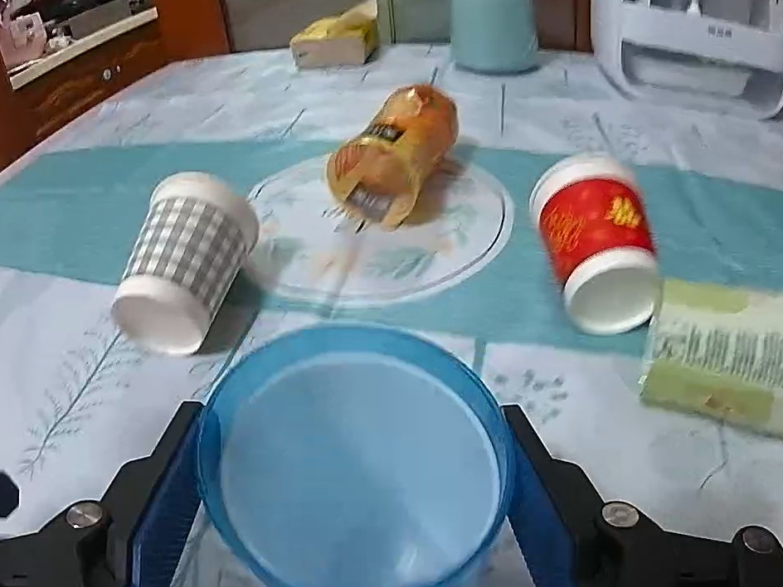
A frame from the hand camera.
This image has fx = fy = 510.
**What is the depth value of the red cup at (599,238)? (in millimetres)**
About 237mm.

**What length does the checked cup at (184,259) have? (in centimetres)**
I'd put the checked cup at (184,259) at 11cm.

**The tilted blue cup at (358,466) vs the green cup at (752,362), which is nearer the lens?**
Closer: the tilted blue cup

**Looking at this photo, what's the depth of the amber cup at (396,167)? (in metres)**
I'd estimate 0.33m.

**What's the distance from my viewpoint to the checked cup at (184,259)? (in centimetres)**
Depth: 27cm.

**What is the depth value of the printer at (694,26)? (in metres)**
Its depth is about 0.42m.

